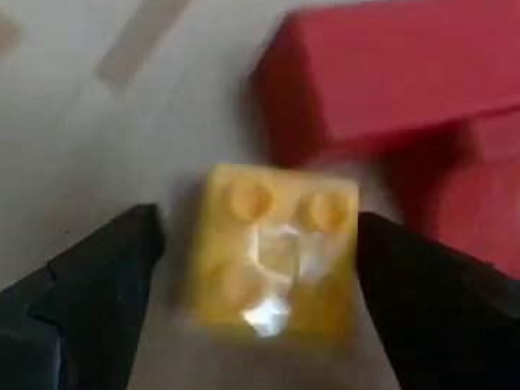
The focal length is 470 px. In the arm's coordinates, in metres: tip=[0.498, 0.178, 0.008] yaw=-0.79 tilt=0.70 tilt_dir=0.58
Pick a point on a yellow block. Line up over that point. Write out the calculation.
Yellow block: at (274, 247)
Going straight down, the gripper lands at: (259, 230)
Offset right in the picture ~ -0.001 m
Offset up in the picture ~ -0.006 m
Picture right, in the arm's axes = (cos(yaw), sin(yaw)) = (cos(-0.79), sin(-0.79)) = (0.704, -0.710)
Picture up, in the arm's axes = (-sin(yaw), cos(yaw)) = (0.710, 0.704)
Move = offset right * picture right + offset up * picture up = -0.001 * (0.704, -0.710) + (-0.006) * (0.710, 0.704) = (-0.005, -0.004) m
Target = tip + move = (0.498, 0.178) + (-0.005, -0.004) = (0.493, 0.174) m
Length of the move = sqrt((-0.005)**2 + (-0.004)**2) = 0.006 m
Lined up before the move (within 0.02 m)? 0.006 < 0.02, so yes
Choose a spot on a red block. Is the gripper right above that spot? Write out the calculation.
Red block: at (413, 65)
Going straight down, the gripper lands at: (259, 230)
Offset right in the picture ~ 0.026 m
Offset up in the picture ~ 0.031 m
Picture right, in the arm's axes = (cos(yaw), sin(yaw)) = (cos(-0.79), sin(-0.79)) = (0.704, -0.710)
Picture up, in the arm's axes = (-sin(yaw), cos(yaw)) = (0.710, 0.704)
Move = offset right * picture right + offset up * picture up = 0.026 * (0.704, -0.710) + 0.031 * (0.710, 0.704) = (0.040, 0.003) m
Target = tip + move = (0.498, 0.178) + (0.040, 0.003) = (0.538, 0.181) m
Length of the move = sqrt(0.040**2 + 0.003**2) = 0.040 m
Lined up (within 0.02 m)? 0.040 >= 0.02, so no
